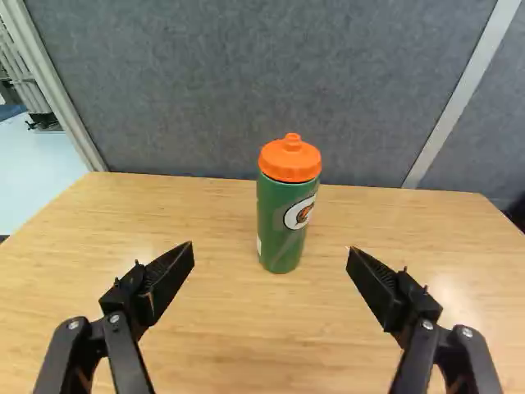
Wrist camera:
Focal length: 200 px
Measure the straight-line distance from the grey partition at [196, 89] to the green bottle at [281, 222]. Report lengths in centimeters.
I'd say 35.2 centimeters.

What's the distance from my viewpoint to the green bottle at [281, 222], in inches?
Its depth is about 9.2 inches.

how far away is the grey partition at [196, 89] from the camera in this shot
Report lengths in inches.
The camera is 15.9 inches from the grey partition at [196, 89].

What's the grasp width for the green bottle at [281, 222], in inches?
That'd be about 2.7 inches.

